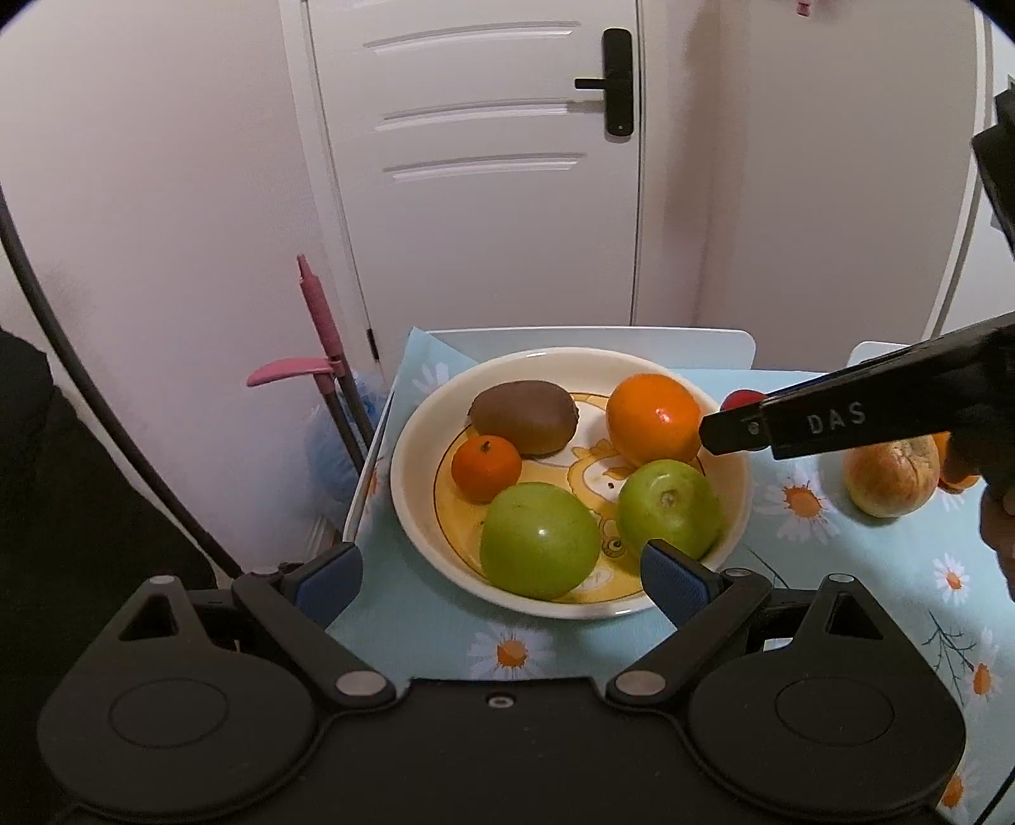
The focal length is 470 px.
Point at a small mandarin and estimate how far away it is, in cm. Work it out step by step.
Position in the image: (486, 469)
Endpoints: (456, 487), (512, 445)
Span in the image = sqrt((512 - 456)**2 + (487 - 445)**2) = 70 px
True span ~ 3.9 cm
Distance = focal length * true span / span in the image = 470 * 3.9 / 70 = 26.2 cm
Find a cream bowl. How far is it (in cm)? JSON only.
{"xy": [413, 457], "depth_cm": 26.9}
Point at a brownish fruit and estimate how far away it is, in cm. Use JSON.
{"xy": [892, 473], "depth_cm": 20.5}
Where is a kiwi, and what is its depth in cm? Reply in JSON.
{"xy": [524, 416], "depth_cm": 27.7}
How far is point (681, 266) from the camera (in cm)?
115.0
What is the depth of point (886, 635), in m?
0.061
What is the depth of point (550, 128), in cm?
92.6
